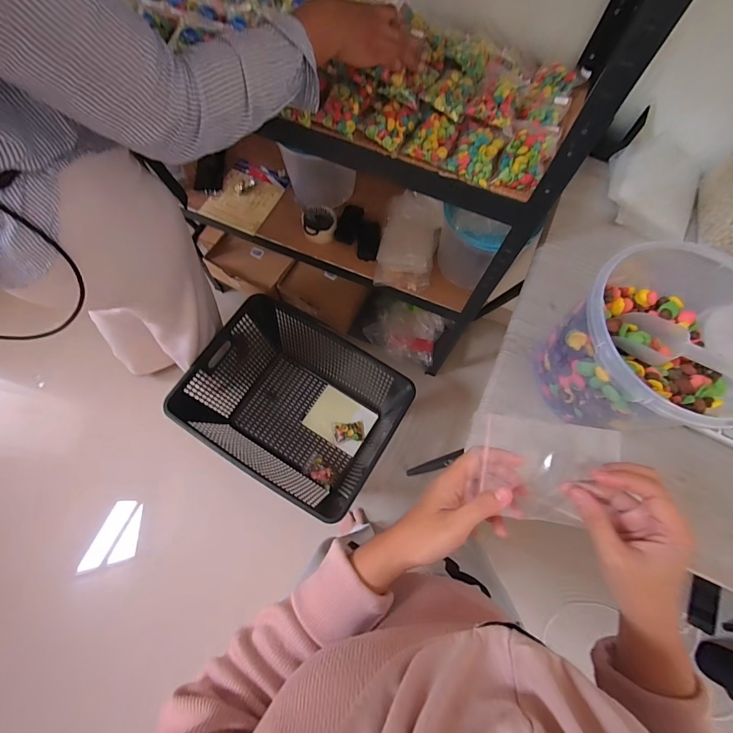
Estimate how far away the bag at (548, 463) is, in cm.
30.4
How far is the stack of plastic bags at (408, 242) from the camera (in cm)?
90.4
